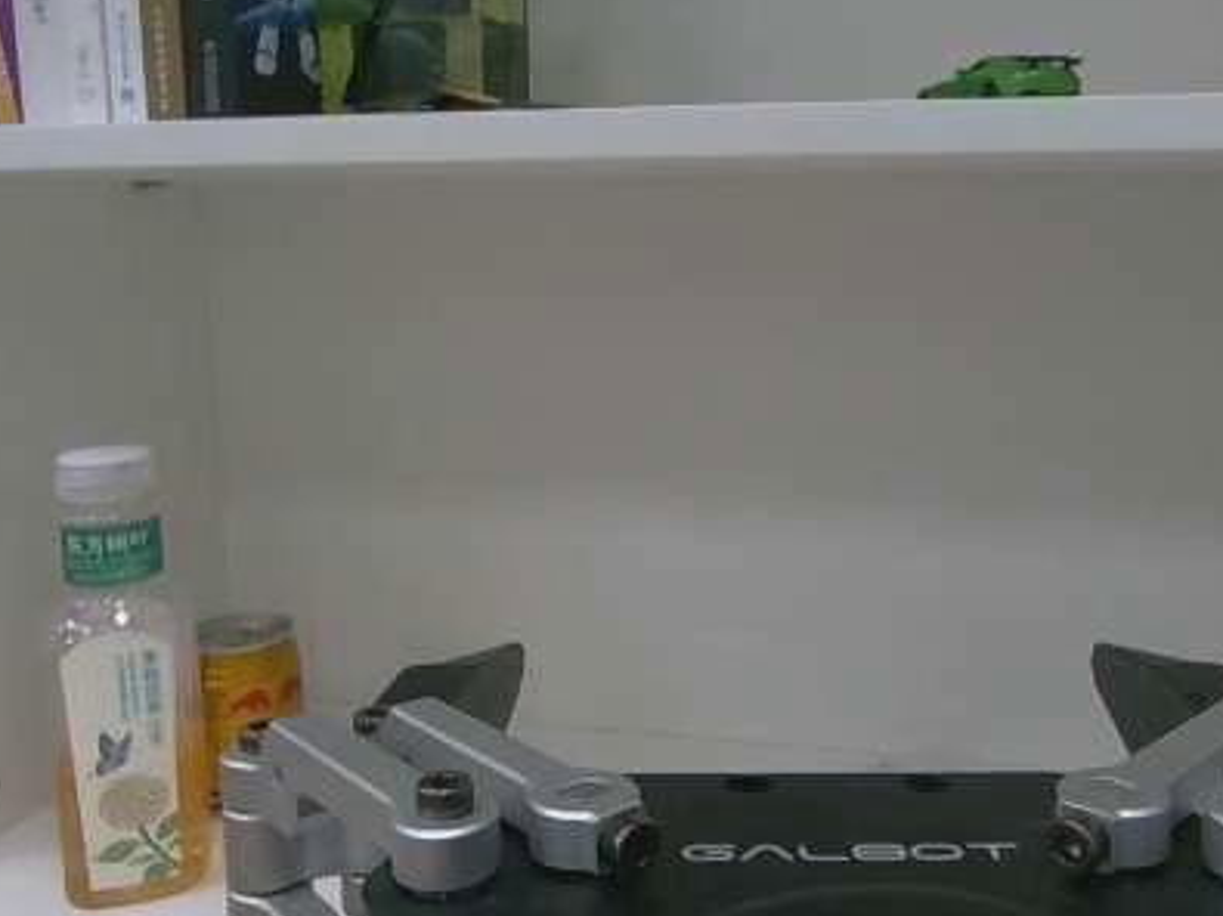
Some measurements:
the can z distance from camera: 61.6 cm
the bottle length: 20.6 cm
